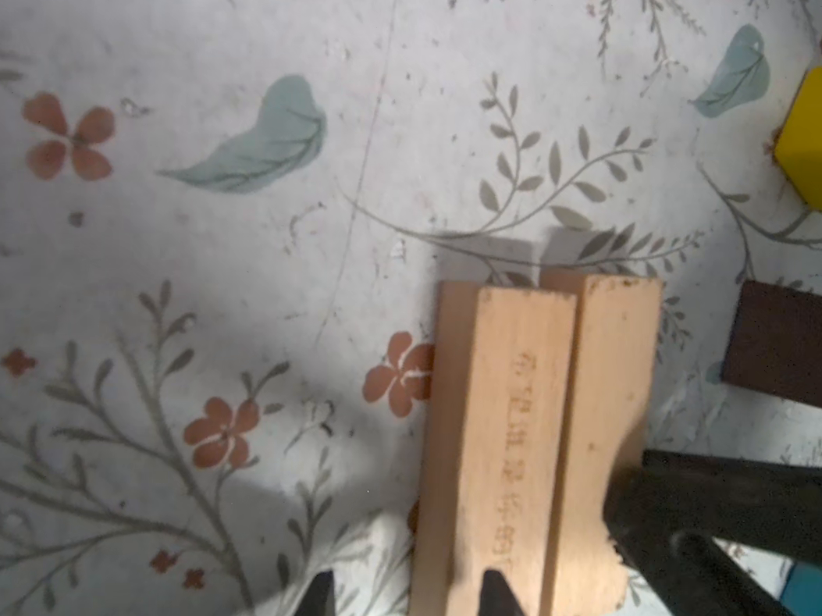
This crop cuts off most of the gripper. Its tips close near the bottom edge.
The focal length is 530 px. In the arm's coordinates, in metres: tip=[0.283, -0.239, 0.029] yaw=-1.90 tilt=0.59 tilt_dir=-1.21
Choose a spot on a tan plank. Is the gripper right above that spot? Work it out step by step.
Tan plank: at (501, 329)
Spot straight below the gripper: (363, 558)
Gap right in the picture: about 0.021 m
Gap up in the picture: about 0.045 m
Picture right, in the arm's axes = (cos(yaw), sin(yaw)) = (cos(-1.90), sin(-1.90)) = (-0.323, -0.946)
Picture up, in the arm's axes = (-sin(yaw), cos(yaw)) = (0.946, -0.323)
Move = gap right * picture right + gap up * picture up = 0.021 * (-0.323, -0.946) + 0.045 * (0.946, -0.323) = (0.036, -0.034) m
Goal = tip + move = (0.283, -0.239) + (0.036, -0.034) = (0.319, -0.273) m
Distance to move = sqrt(0.036^2 + (-0.034)^2) = 0.050 m
Lined up (within 0.02 m)? 0.050 >= 0.02, so no
